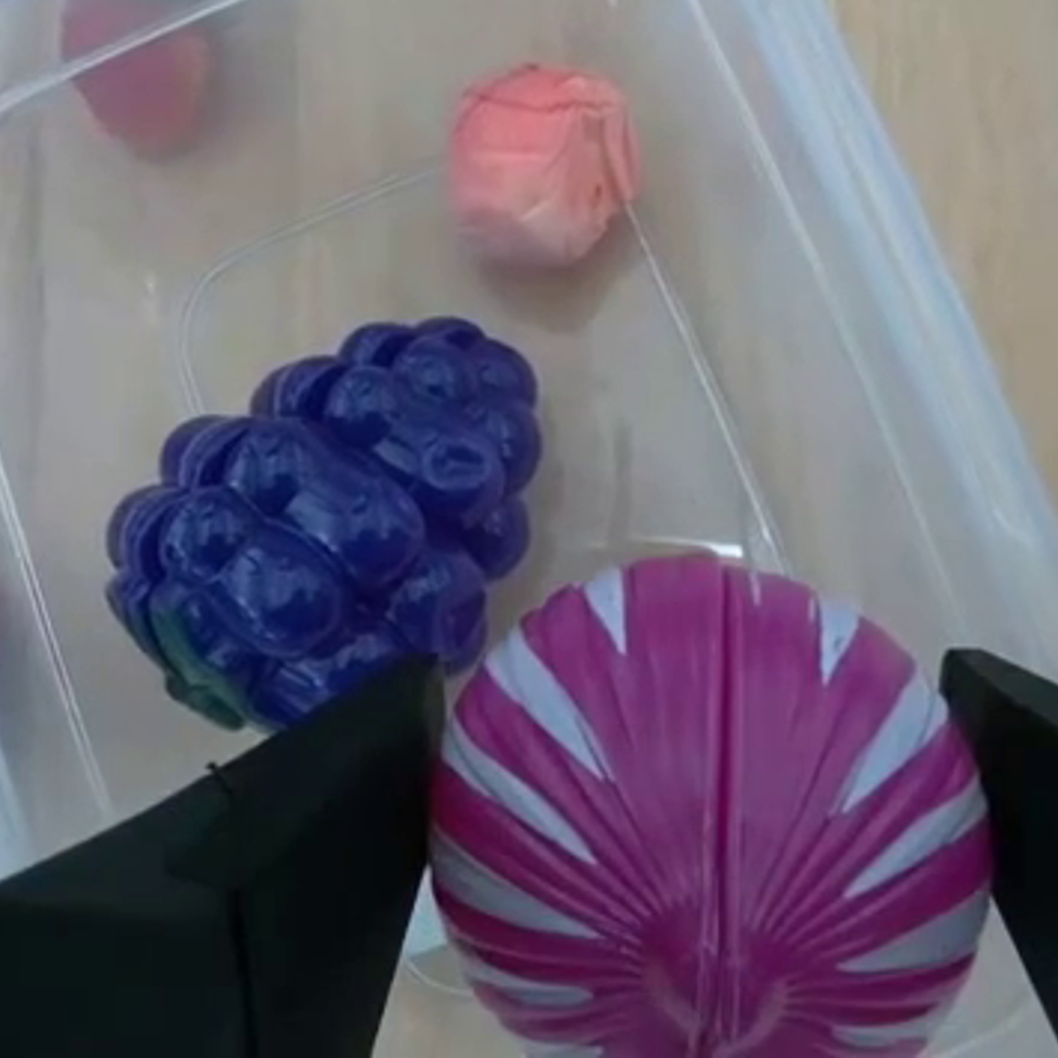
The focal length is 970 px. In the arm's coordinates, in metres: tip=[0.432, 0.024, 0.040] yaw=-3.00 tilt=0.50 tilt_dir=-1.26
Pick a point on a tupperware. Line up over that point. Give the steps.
Tupperware: at (61, 287)
Going straight down, the gripper lands at: (691, 690)
Error right in the image ≈ -0.108 m
Error up in the image ≈ 0.067 m
Image right, in the arm's axes = (cos(yaw), sin(yaw)) = (cos(-3.00), sin(-3.00)) = (-0.990, -0.141)
Image up, in the arm's axes = (-sin(yaw), cos(yaw)) = (0.141, -0.990)
Move = error right * image right + error up * image up = -0.108 * (-0.990, -0.141) + 0.067 * (0.141, -0.990) = (0.116, -0.051) m
Target = tip + move = (0.432, 0.024) + (0.116, -0.051) = (0.548, -0.027) m
Length of the move = sqrt(0.116^2 + (-0.051)^2) = 0.127 m
Already lined up (within 0.02 m)? 0.127 >= 0.02, so no
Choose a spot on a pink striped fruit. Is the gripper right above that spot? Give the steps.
Pink striped fruit: at (716, 835)
Going straight down, the gripper lands at: (691, 690)
Error right in the image ≈ 0.002 m
Error up in the image ≈ -0.010 m
Image right, in the arm's axes = (cos(yaw), sin(yaw)) = (cos(-3.00), sin(-3.00)) = (-0.990, -0.141)
Image up, in the arm's axes = (-sin(yaw), cos(yaw)) = (0.141, -0.990)
Move = error right * image right + error up * image up = 0.002 * (-0.990, -0.141) + (-0.010) * (0.141, -0.990) = (-0.003, 0.010) m
Target = tip + move = (0.432, 0.024) + (-0.003, 0.010) = (0.429, 0.034) m
Length of the move = sqrt((-0.003)^2 + 0.010^2) = 0.010 m
Lined up (within 0.02 m)? 0.010 < 0.02, so yes
